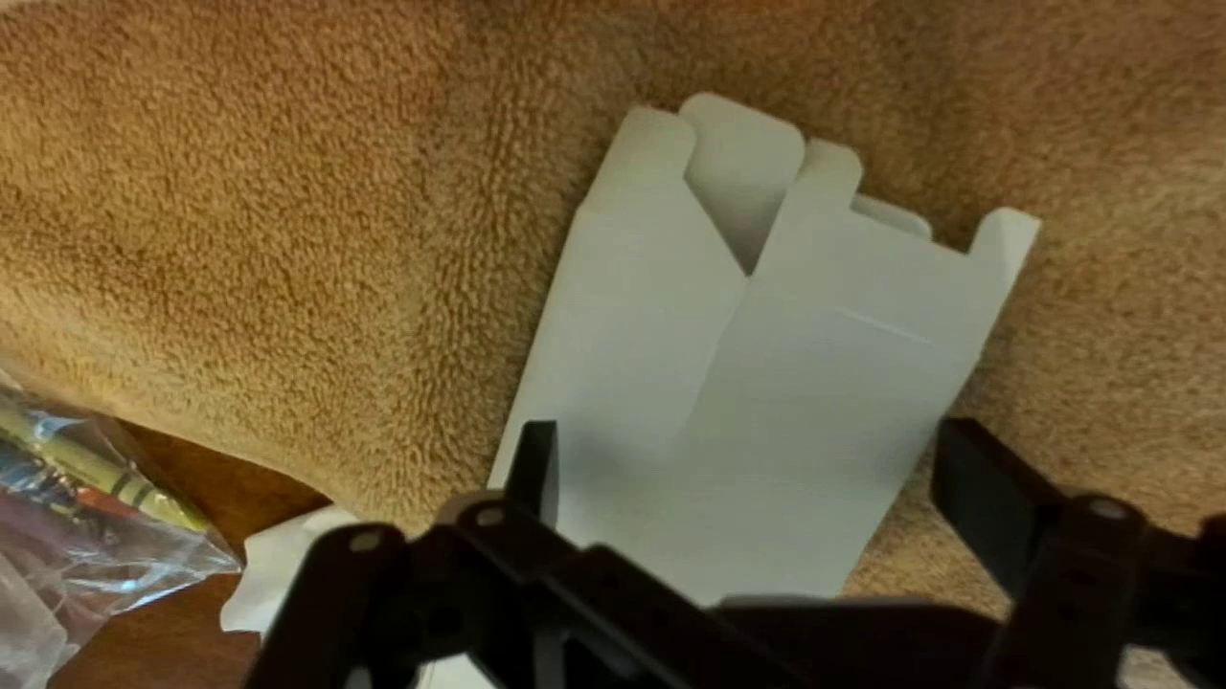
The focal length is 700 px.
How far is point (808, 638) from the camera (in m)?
0.090
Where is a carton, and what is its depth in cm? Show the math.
Location: (767, 384)
Edge pixels: (557, 265), (930, 440)
Apparent span = sqrt((930 - 557)^2 + (440 - 265)^2) = 412 px
Physical span: about 8.9 cm
Distance = focal length * physical span / apparent span = 700 * 8.9 / 412 = 15.1 cm
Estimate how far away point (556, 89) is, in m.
0.150
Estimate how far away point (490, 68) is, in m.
0.150
